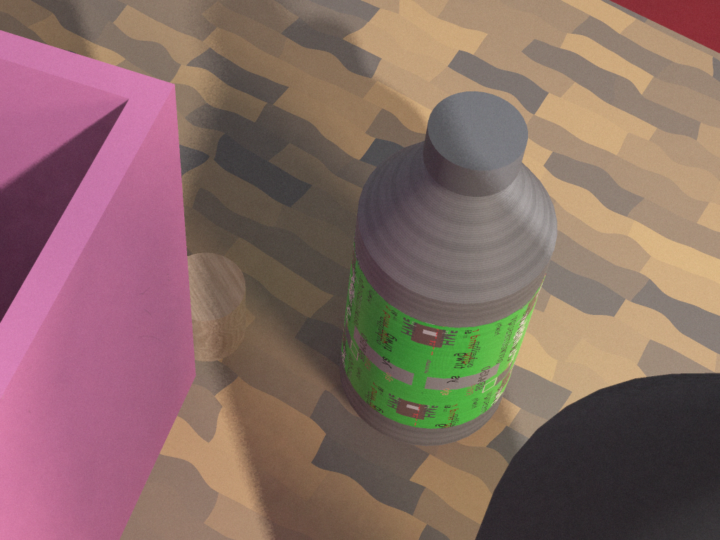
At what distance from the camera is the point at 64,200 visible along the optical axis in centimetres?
41.6

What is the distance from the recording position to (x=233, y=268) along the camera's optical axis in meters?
0.498

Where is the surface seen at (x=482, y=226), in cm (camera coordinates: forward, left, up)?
(40.2, -3.7, 1.3)

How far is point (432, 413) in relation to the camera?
1.560ft

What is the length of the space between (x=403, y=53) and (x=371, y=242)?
207mm

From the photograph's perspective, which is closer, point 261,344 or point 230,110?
point 261,344

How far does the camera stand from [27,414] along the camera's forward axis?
0.332 m

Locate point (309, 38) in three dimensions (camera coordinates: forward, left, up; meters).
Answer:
(0.606, 0.023, 0.106)

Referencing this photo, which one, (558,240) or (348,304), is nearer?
(348,304)

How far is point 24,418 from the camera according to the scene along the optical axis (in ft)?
1.087

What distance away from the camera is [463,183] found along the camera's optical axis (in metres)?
0.390

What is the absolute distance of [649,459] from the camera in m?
0.202

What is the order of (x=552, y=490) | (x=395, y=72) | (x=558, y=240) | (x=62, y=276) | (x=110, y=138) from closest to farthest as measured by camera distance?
1. (x=552, y=490)
2. (x=62, y=276)
3. (x=110, y=138)
4. (x=558, y=240)
5. (x=395, y=72)

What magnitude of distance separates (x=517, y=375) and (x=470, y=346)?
87 mm

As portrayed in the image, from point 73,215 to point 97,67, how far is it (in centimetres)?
5.0

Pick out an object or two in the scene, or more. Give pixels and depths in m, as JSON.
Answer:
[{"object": "bottle", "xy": [445, 274], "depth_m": 0.408}]

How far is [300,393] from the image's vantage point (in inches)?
19.95

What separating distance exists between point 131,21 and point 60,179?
0.705 feet
